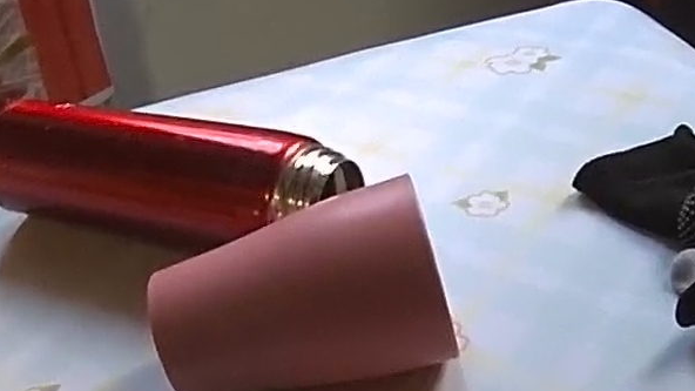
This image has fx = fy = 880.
Query: If objects are stored in an array ordered by image column, with index 0 at the left, which gets the last index: the pink cup or the red bottle at (167,174)?
A) the pink cup
B) the red bottle
Result: A
Query: If the image's left-right axis were kept as is, which side of the pink cup would the red bottle at (167,174) be on: left or right?
A) right
B) left
Result: B
Query: Calling sorted(objects, key=lambda o: o.y) on pixel coordinates with y pointing down, which is last, the red bottle at (167,174) or the pink cup?
A) the red bottle
B) the pink cup
Result: B
